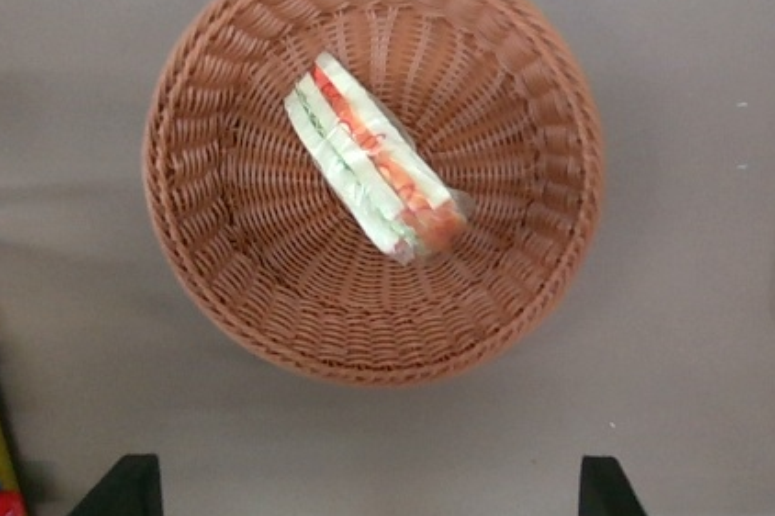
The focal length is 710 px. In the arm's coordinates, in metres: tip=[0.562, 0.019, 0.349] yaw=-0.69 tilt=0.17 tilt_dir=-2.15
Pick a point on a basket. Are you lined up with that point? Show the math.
Basket: pixel (447, 44)
Spot straight below the gripper: (395, 185)
Error right in the image ≈ 0.033 m
Error up in the image ≈ 0.068 m
Image right, in the arm's axes = (cos(yaw), sin(yaw)) = (cos(-0.69), sin(-0.69)) = (0.771, -0.637)
Image up, in the arm's axes = (-sin(yaw), cos(yaw)) = (0.637, 0.771)
Move = error right × image right + error up × image up = 0.033 × (0.771, -0.637) + 0.068 × (0.637, 0.771) = (0.069, 0.031) m
New position = tip + move = (0.562, 0.019) + (0.069, 0.031) = (0.631, 0.050) m
Distance to move = √(0.069² + 0.031²) = 0.076 m
Lined up (within 0.02 m)? 0.076 ≥ 0.02, so no
